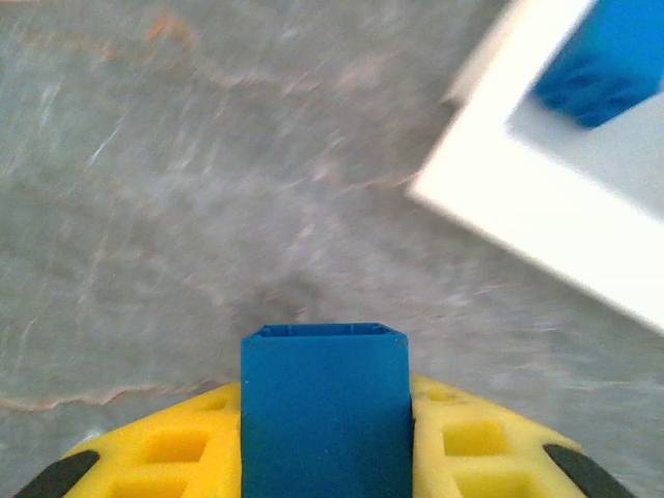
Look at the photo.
**Question:** i need the depth for the surface at x=20, y=479
Round it. Reply in plain English.
**Answer:** The distance from the camera to the surface at x=20, y=479 is 13 cm.

**Question:** Say which is nearer to the lens: the blue lego at x=325, y=446 or the containers at x=498, y=197. Reply in plain English.
**Answer:** Of the blue lego at x=325, y=446 and the containers at x=498, y=197, the camera is closer to the blue lego.

**Question:** Hey, which is nearer the camera, the surface at x=440, y=471 or the surface at x=356, y=53? Reply in plain English.
**Answer:** Between the surface at x=440, y=471 and the surface at x=356, y=53, the one that comes first in depth is the surface at x=440, y=471.

**Question:** Estimate the true distance between the blue lego at x=325, y=446 and the containers at x=498, y=197. Round it. Reply in plain English.
**Answer:** Taking depth into account, the blue lego at x=325, y=446 and the containers at x=498, y=197 are 9 cm apart.

**Question:** Estimate the depth separation of the surface at x=612, y=363 relative to the surface at x=356, y=340. Round it. Reply in plain English.
**Answer:** The distance from the camera to the surface at x=612, y=363 exceeds that to the surface at x=356, y=340 by 8 cm.

**Question:** So how far is the surface at x=440, y=471 from the surface at x=525, y=269? Round it. Reply in plain English.
**Answer:** A straight line from the surface at x=440, y=471 to the surface at x=525, y=269 would be 12 cm long.

